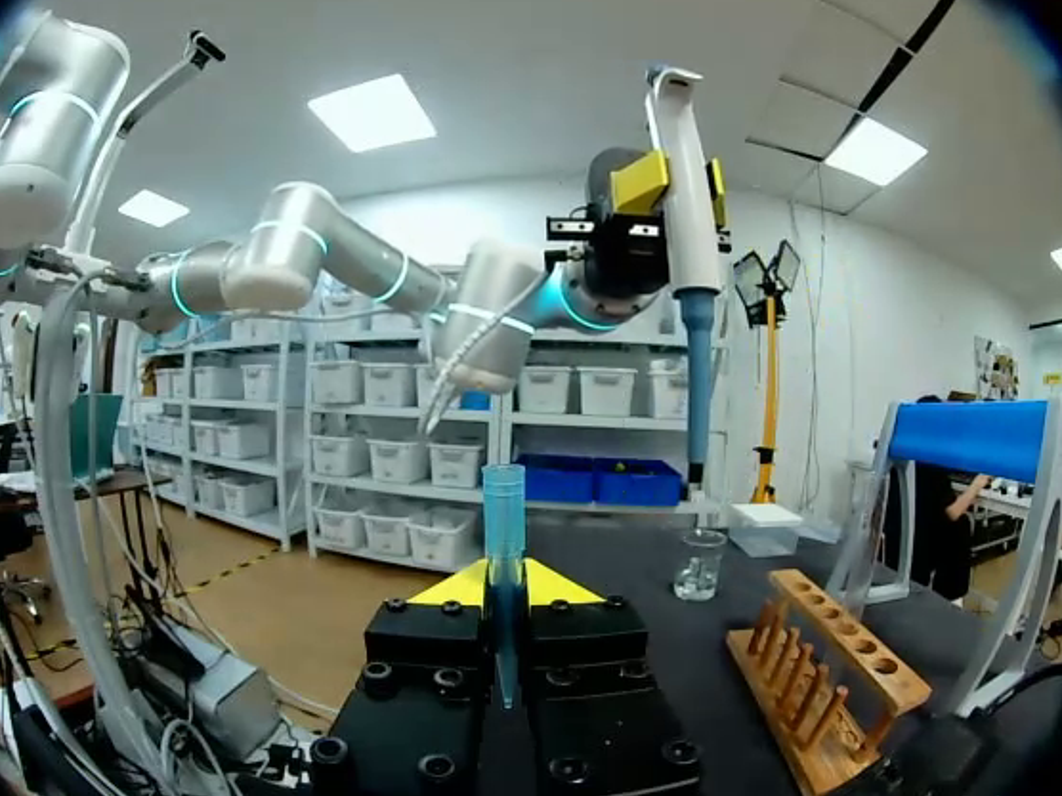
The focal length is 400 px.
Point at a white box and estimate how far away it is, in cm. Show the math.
Pixel: (604, 386)
Edges: (581, 391), (631, 391)
Apparent size = 631 − 581 = 50 px
Real size ≈ 24.6 cm
Distance from the camera = focal length × real size ÷ apparent size = 400 × 24.6 ÷ 50 = 196.8 cm
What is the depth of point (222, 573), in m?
1.731
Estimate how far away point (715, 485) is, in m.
2.185
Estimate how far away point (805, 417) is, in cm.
212.3
